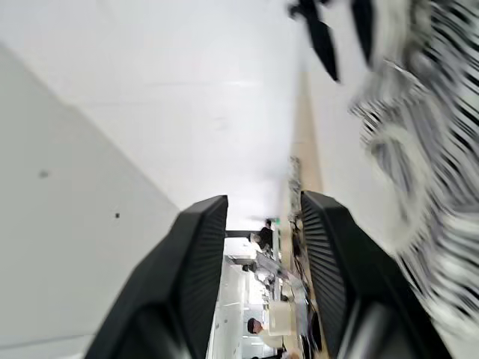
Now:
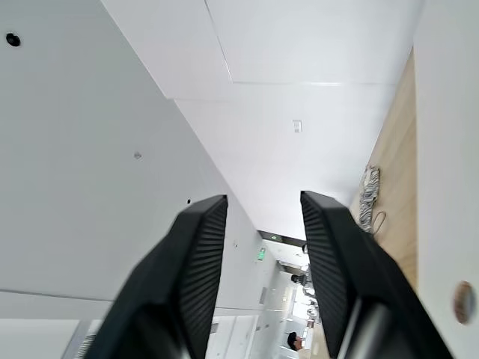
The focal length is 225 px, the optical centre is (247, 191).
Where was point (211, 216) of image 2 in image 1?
on the gripper
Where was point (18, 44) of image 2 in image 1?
out of view
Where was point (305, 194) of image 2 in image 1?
on the gripper
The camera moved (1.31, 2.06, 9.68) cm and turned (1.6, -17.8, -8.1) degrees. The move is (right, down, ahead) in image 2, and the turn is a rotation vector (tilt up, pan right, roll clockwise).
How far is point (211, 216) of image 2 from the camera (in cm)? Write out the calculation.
In image 1: it moves with the camera, so can't triangulate
Depth by eye ≈ 7.7 cm
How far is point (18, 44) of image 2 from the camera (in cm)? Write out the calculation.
In image 1: out of view, so can't triangulate
Depth by eye ≈ 85.8 cm
